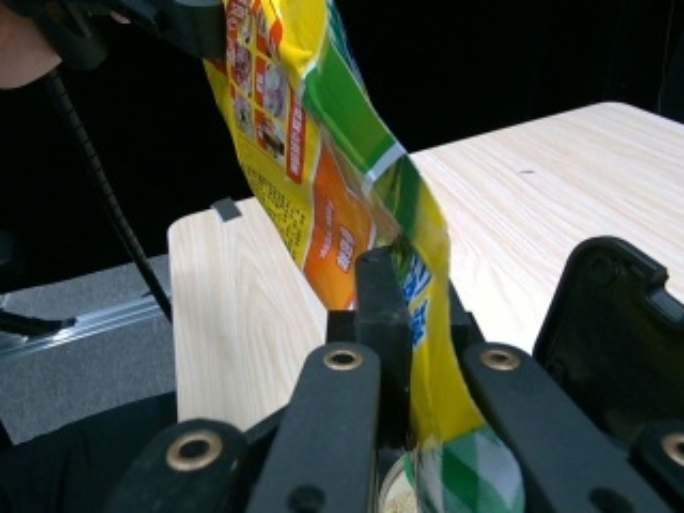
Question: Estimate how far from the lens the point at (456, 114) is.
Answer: 1.427 m

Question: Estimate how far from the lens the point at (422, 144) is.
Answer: 1.454 m

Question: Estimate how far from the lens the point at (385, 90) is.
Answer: 1.319 m

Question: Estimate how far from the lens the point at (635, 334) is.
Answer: 0.137 m

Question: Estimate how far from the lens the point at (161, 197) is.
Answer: 1.309 m

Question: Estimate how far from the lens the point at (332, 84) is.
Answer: 0.084 m

